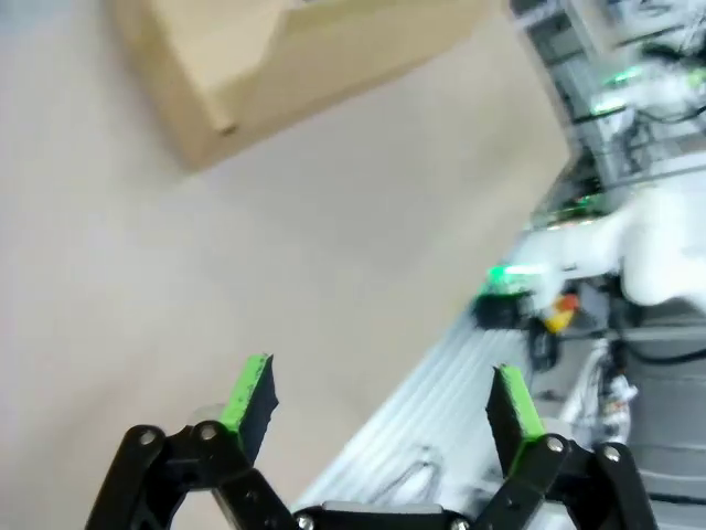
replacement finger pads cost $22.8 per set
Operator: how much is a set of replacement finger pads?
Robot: a set costs $22.8.
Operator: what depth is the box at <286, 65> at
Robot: 9.9 in
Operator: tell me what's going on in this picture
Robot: a blurry wrist-camera view of an open black gripper over a pale beige surface, with part of a light brown box at the top and robot equipment and cables off to the right.
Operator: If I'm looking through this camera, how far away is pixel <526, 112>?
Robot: 29.0 in
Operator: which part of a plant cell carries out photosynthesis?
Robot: the chloroplast
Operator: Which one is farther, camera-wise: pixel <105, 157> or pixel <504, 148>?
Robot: pixel <504, 148>
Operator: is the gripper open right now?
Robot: yes, it's open
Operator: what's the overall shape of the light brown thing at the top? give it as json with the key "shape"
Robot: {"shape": "boxy with straight edges"}
